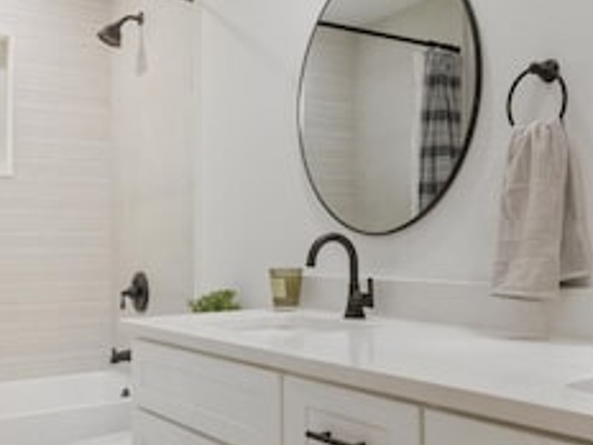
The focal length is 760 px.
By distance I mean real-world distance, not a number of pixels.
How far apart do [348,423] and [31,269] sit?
9.42 ft

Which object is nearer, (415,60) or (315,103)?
(415,60)

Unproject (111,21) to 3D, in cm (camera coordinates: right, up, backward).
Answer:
(-93, 104, -404)

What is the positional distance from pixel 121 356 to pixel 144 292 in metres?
0.34

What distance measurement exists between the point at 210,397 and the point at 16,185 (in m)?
2.43

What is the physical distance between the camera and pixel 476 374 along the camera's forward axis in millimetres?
1160

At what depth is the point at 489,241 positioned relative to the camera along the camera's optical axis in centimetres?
180

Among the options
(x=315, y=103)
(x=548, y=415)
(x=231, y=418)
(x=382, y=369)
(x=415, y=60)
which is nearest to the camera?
(x=548, y=415)

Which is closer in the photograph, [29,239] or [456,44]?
[456,44]

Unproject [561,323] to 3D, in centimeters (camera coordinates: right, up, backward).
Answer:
(56, -21, -156)

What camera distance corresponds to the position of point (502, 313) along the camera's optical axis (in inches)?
67.7

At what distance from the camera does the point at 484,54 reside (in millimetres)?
1799

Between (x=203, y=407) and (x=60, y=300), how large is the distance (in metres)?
2.31

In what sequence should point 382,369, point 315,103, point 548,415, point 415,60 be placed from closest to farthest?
point 548,415 < point 382,369 < point 415,60 < point 315,103

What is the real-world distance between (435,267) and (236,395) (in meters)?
0.63

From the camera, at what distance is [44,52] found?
3.89 metres

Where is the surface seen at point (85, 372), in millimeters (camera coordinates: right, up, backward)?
(-1015, -731, -3952)

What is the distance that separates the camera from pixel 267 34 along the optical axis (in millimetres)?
2671

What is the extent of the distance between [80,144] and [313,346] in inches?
108

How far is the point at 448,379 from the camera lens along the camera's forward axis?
3.68 feet

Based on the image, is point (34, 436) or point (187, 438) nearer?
point (187, 438)

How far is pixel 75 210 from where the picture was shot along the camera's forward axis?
13.0 ft

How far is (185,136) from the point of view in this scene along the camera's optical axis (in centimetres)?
326
